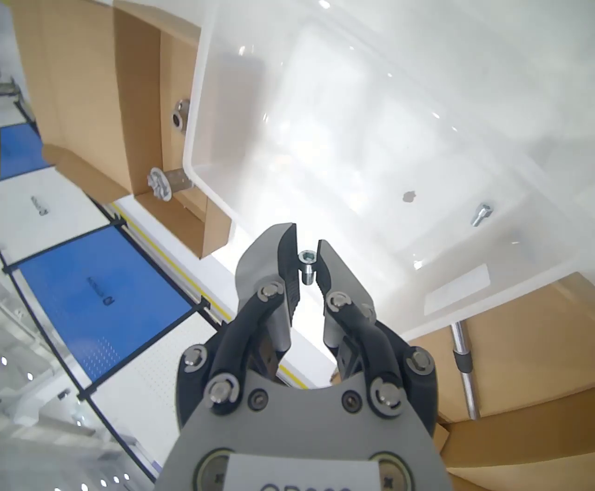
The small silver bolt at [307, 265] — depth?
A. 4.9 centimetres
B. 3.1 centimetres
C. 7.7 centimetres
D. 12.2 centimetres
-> D.
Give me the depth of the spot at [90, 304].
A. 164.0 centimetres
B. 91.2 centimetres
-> A.
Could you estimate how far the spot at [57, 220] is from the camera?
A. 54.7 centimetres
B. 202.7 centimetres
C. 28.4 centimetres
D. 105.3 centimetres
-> B.
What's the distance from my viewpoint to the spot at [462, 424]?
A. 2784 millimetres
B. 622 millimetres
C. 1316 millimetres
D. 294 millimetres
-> D.
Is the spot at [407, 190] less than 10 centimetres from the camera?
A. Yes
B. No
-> B.
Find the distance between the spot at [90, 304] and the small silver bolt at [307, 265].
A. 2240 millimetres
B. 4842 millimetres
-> A.
